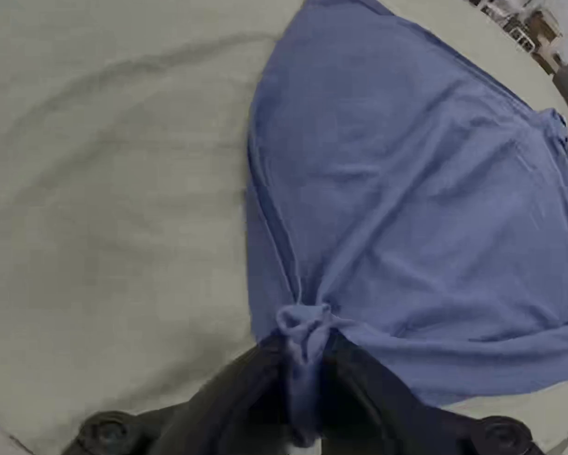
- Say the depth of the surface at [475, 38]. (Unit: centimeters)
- 41.8 cm
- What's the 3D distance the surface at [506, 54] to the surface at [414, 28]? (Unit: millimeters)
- 513 mm
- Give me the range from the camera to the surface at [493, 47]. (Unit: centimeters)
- 45.1 cm
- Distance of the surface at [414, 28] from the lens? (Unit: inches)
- 12.1 in
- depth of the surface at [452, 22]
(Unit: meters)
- 0.407 m
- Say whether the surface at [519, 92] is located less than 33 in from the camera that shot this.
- Yep
